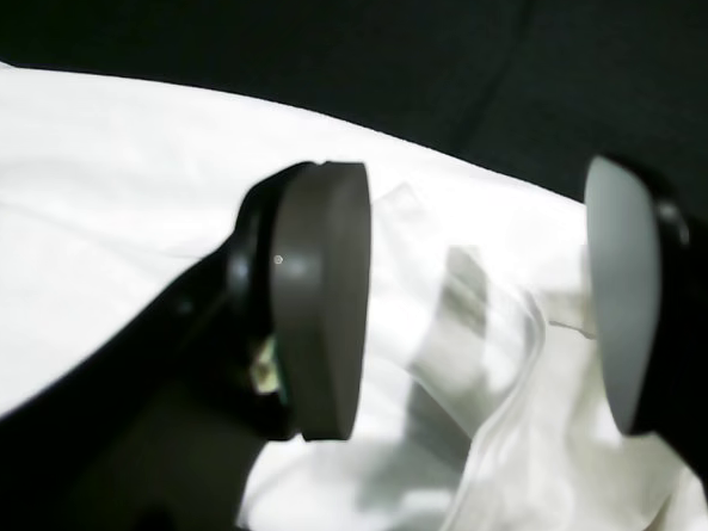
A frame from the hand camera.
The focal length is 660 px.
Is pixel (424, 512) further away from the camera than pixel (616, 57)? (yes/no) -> No
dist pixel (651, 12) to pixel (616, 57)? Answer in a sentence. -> I get 0.036 metres.
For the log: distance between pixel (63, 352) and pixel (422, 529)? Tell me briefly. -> Somewhere around 0.165 metres.
